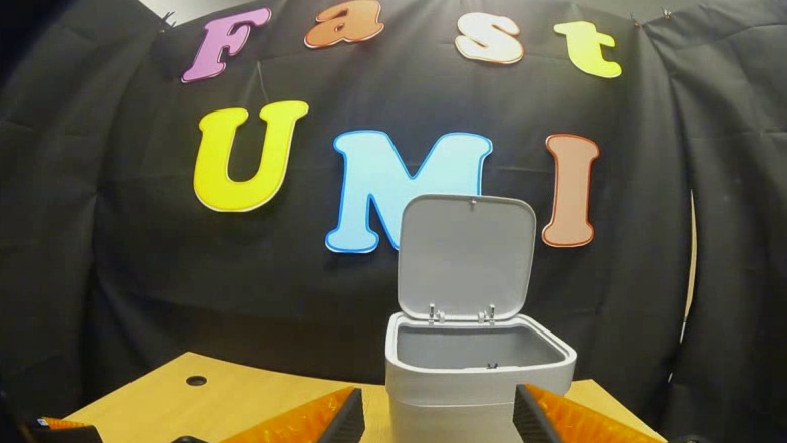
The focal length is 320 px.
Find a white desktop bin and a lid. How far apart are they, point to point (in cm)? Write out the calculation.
White desktop bin: pixel (468, 349), depth ≈ 46.6 cm
Lid: pixel (468, 233), depth ≈ 43.7 cm
Difference in the image plane ≈ 19.6 cm
Depth difference = 46.6 − 43.7 = 2.9 cm
Distance = √(difference in the image plane² + depth difference²) = √(19.6² + 2.9²) = 19.8 cm
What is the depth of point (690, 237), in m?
0.657
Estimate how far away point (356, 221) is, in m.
0.650
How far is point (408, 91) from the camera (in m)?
0.651
